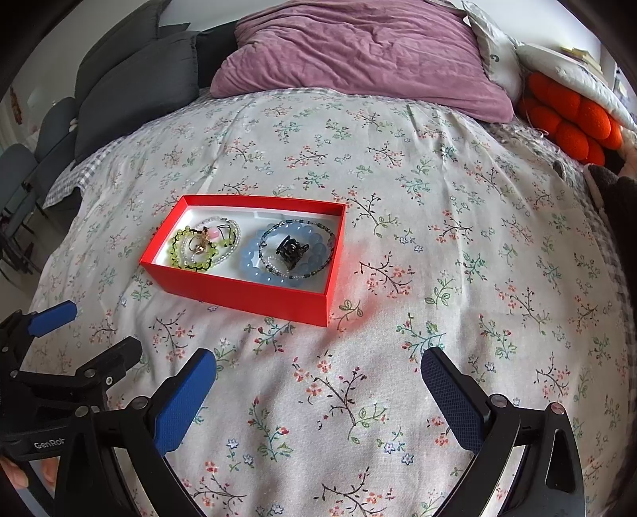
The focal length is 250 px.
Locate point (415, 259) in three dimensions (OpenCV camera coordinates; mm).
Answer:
(97, -21, 235)

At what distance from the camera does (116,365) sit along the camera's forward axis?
0.096m

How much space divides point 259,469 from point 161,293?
0.666 feet

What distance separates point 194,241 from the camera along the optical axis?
0.220 meters

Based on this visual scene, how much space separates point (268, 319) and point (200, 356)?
4.80 inches

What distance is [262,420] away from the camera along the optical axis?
16.5 centimetres

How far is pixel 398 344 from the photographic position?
0.189 meters

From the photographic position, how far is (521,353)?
0.166 meters

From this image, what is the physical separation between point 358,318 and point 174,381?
0.160m

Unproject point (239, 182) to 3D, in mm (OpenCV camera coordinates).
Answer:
(-110, -135, 306)

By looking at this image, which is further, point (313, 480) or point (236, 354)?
point (236, 354)

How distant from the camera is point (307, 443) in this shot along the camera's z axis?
154mm

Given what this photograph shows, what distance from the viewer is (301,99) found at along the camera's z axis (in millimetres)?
379

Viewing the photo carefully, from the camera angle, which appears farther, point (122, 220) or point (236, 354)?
point (122, 220)

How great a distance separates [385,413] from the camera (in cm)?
16.3

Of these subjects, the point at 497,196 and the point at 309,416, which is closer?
the point at 309,416

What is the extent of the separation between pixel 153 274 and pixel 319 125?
1.057ft
